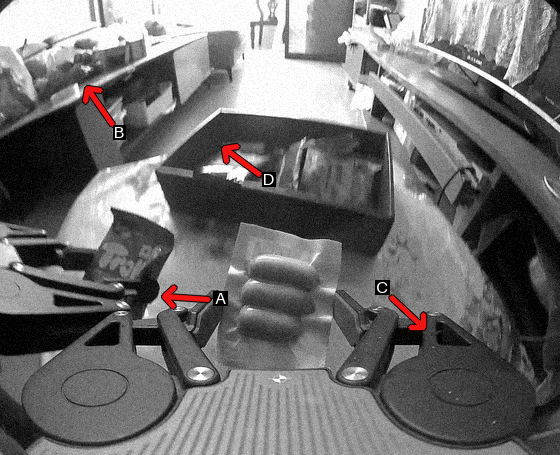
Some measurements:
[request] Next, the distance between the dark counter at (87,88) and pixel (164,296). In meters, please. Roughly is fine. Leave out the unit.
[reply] 0.65
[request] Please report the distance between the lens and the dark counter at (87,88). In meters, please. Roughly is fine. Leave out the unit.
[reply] 0.48
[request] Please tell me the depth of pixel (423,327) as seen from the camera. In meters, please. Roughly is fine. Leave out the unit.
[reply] 0.08
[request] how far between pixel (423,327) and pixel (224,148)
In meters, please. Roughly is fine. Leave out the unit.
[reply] 0.39
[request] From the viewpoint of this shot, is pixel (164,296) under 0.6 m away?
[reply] yes
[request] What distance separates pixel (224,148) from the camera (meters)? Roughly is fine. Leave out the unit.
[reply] 0.40
